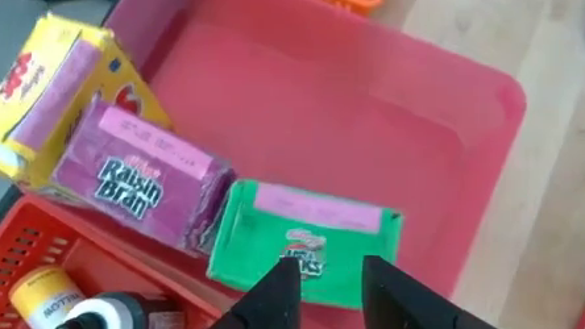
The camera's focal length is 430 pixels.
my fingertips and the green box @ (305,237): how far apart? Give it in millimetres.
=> 65mm
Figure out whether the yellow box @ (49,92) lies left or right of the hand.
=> left
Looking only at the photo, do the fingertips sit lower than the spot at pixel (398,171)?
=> yes
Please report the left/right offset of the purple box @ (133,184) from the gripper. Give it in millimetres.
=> left 76mm
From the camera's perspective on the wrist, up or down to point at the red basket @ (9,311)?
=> down
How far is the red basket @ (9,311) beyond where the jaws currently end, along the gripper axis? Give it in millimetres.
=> 133mm
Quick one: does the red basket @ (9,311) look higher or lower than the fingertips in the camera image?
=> lower
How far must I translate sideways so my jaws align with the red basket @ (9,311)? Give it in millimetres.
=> left 189mm
